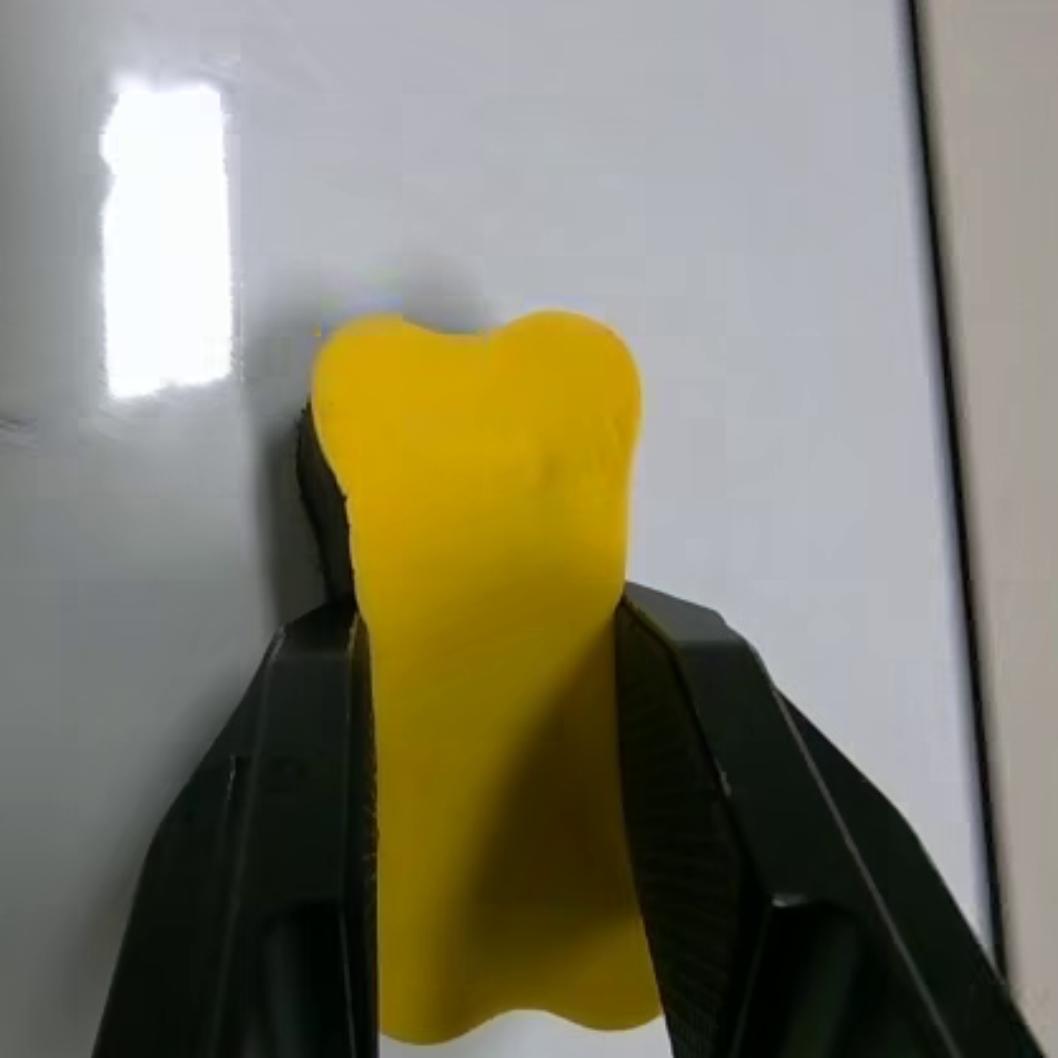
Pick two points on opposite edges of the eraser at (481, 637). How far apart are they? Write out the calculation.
True size ≈ 6.3 cm
Endpoints: (473, 332), (493, 1015)
Apparent size = √((493 - 473)² + (1015 - 332)²) = 683 px
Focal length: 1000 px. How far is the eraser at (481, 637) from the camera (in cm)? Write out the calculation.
Depth = focal length × true size / apparent size = 1000 × 6.3 / 683 = 9.2 cm
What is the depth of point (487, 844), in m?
0.09
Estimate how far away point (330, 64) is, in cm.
11.8
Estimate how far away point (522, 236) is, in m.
0.13
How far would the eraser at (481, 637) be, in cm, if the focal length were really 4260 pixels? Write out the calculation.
Depth = focal length × true size / apparent size = 4260 × 6.3 / 683 = 39.3 cm
